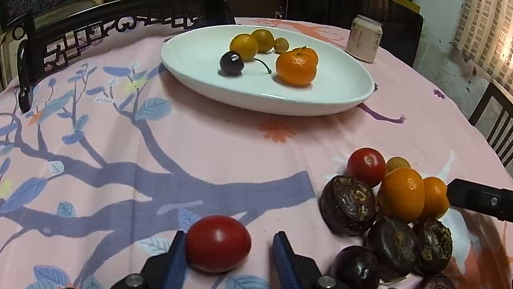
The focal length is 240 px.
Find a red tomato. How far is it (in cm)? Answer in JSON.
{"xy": [218, 243], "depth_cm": 10.4}
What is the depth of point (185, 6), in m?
0.336
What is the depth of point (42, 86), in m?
0.254
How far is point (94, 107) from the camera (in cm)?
20.7
